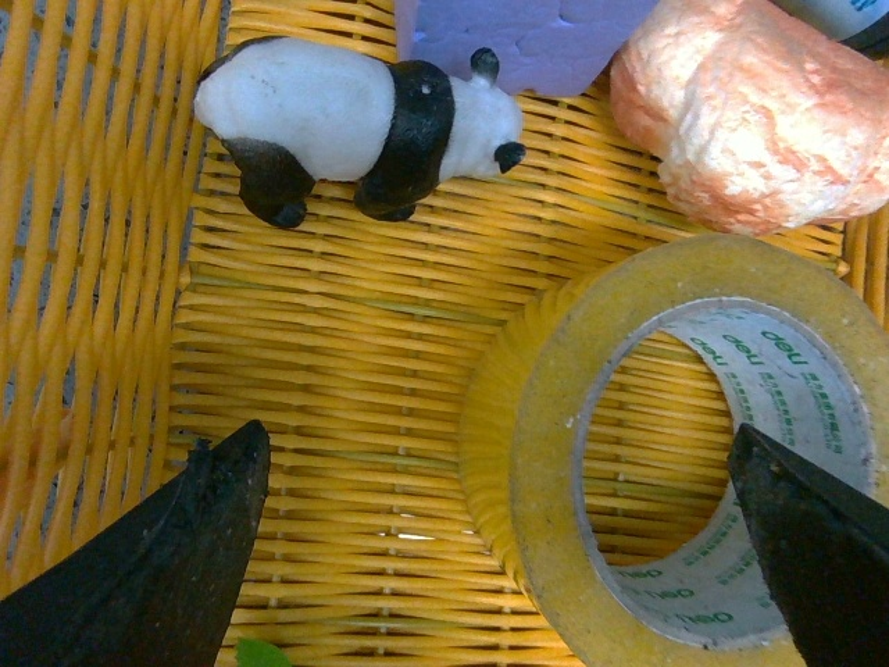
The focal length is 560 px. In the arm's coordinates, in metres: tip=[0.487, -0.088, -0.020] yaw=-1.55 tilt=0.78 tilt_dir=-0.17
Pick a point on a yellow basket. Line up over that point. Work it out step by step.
Yellow basket: pixel (341, 330)
Going straight down, the gripper lands at: (434, 454)
Gap right in the image: about -0.029 m
Gap up in the image: about 0.035 m
Image right, in the arm's axes = (cos(yaw), sin(yaw)) = (cos(-1.55), sin(-1.55)) = (0.021, -1.000)
Image up, in the arm's axes = (-sin(yaw), cos(yaw)) = (1.000, 0.021)
Move = gap right * image right + gap up * image up = -0.029 * (0.021, -1.000) + 0.035 * (1.000, 0.021) = (0.034, 0.030) m
New position = tip + move = (0.487, -0.088) + (0.034, 0.030) = (0.521, -0.058) m
Length of the move = sqrt(0.034^2 + 0.030^2) = 0.045 m
Lined up to begin with (within 0.02 m)? 0.045 >= 0.02, so no
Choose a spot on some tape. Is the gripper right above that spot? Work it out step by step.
Tape: pixel (795, 350)
Going straight down, the gripper lands at: (434, 454)
Gap right in the image: about 0.085 m
Gap up in the image: about 0.027 m
Image right, in the arm's axes = (cos(yaw), sin(yaw)) = (cos(-1.55), sin(-1.55)) = (0.021, -1.000)
Image up, in the arm's axes = (-sin(yaw), cos(yaw)) = (1.000, 0.021)
Move = gap right * image right + gap up * image up = 0.085 * (0.021, -1.000) + 0.027 * (1.000, 0.021) = (0.029, -0.084) m
New position = tip + move = (0.487, -0.088) + (0.029, -0.084) = (0.516, -0.172) m
Length of the move = sqrt(0.029^2 + (-0.084)^2) = 0.089 m
Lined up (within 0.02 m)? 0.089 >= 0.02, so no
